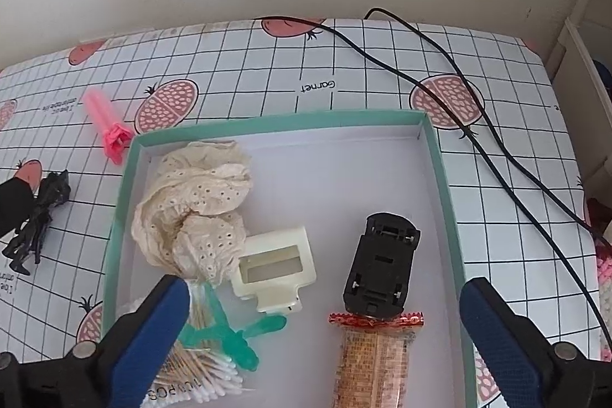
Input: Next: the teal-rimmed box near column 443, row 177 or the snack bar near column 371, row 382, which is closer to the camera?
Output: The snack bar.
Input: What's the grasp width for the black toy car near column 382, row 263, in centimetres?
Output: Roughly 3.4 cm.
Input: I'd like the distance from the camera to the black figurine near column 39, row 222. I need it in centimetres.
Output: Roughly 22.4 cm.
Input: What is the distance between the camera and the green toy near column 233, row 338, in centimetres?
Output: Roughly 18.0 cm.
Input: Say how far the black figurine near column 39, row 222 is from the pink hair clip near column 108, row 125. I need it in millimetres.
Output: Roughly 111 mm.
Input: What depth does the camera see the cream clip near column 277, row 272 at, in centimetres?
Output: Roughly 19.3 cm.
